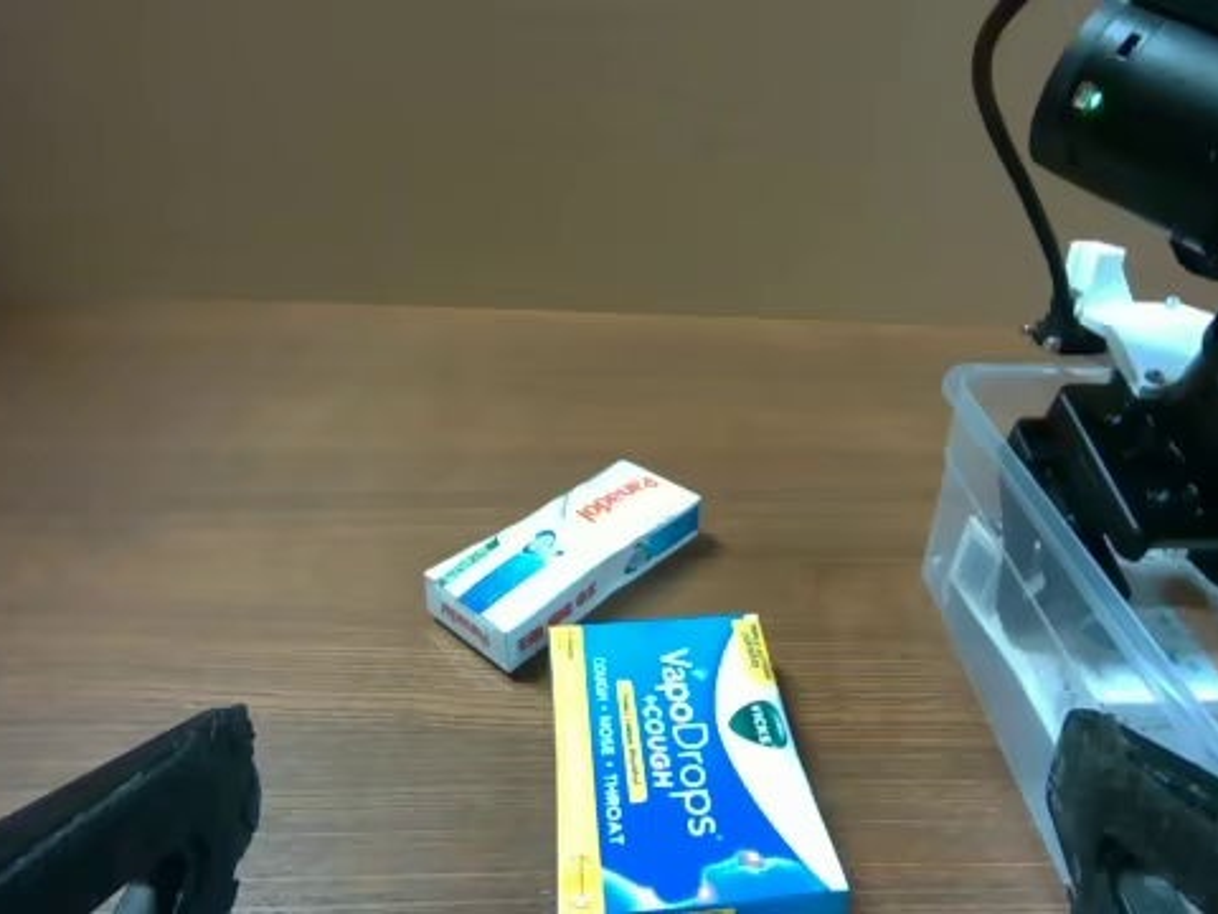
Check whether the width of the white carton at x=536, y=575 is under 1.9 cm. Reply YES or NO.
NO.
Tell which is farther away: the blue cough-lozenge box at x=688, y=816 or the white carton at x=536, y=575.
The white carton.
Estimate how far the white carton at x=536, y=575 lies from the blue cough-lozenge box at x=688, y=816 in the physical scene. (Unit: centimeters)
About 12.0 cm.
